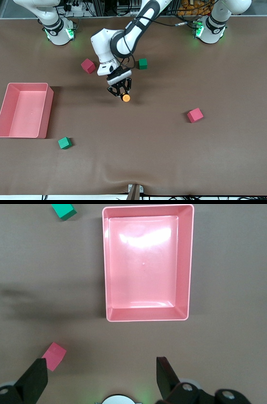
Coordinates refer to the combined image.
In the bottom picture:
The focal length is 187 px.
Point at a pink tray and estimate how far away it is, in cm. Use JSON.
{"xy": [184, 262], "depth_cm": 54.3}
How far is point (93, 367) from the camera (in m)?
0.701
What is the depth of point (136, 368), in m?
0.696
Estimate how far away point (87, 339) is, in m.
0.676
